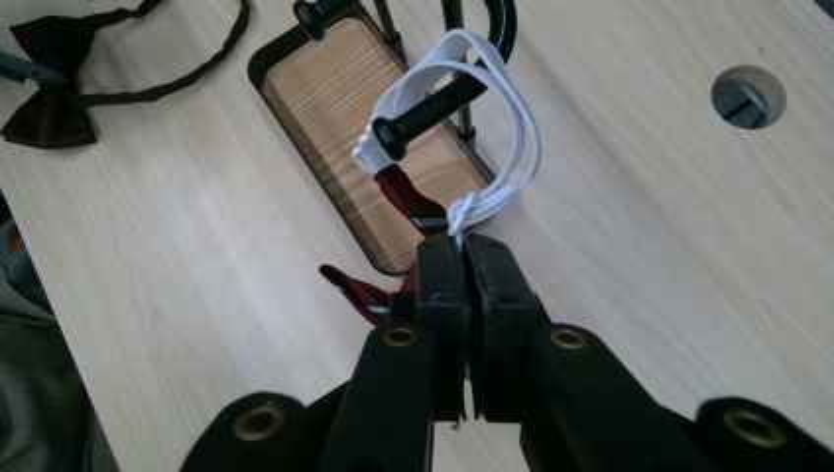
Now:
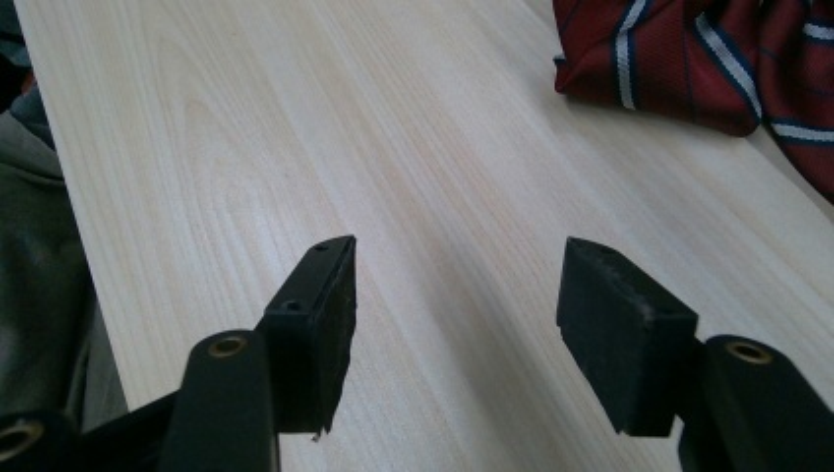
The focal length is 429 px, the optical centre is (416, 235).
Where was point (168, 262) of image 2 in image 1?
[151, 415]
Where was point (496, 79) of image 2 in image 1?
[334, 306]
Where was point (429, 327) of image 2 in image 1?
hidden
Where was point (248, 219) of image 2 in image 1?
[197, 388]
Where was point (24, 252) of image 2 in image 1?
[42, 388]
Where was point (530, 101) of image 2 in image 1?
[351, 321]
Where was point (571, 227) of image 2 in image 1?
hidden
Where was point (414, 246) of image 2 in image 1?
hidden
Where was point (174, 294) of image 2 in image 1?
[156, 434]
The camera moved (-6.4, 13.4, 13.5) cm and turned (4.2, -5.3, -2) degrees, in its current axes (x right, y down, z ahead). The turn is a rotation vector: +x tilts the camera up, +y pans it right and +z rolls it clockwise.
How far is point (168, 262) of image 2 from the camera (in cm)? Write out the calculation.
Same point in image 1: (151, 415)
Lens distortion: small
With the camera's turn undone = (151, 415) rotated by (-4.2, 5.3, 2) degrees = (189, 434)
Disparity in y = 434 − 262 = 172 px
Pixels from centre = 434 − 235 = 199 px
Depth = (focal length × move down − pixels from centre × move ahead) / disparity = (429 × 13.4 − 199 × 13.5) / 172 = (5748.6 − 2686.5) / 172 = 3062.1 / 172 = 17.8 cm
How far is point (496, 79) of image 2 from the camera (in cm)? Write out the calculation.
Same point in image 1: (334, 306)
Lens distortion: small
With the camera's turn undone = (334, 306) rotated by (-4.2, 5.3, 2) degrees = (371, 335)
Disparity in y = 335 − 79 = 256 px
Pixels from centre = 335 − 235 = 100 px
Depth = (focal length × move down − pixels from centre × move ahead) / disparity = (429 × 13.4 − 100 × 13.5) / 256 = (5748.6 − 1350) / 256 = 4398.6 / 256 = 17.2 cm
